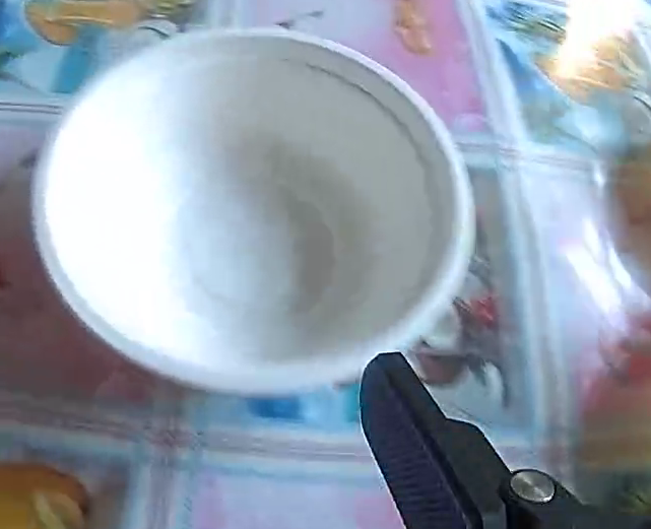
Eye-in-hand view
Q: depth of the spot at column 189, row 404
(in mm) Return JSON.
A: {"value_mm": 217}
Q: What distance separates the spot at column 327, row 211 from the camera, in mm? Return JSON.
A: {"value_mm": 265}
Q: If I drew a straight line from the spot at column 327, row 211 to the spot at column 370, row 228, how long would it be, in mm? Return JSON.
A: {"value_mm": 23}
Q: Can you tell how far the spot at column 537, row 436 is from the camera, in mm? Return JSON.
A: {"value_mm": 235}
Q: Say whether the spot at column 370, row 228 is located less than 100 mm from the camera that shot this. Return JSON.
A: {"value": false}
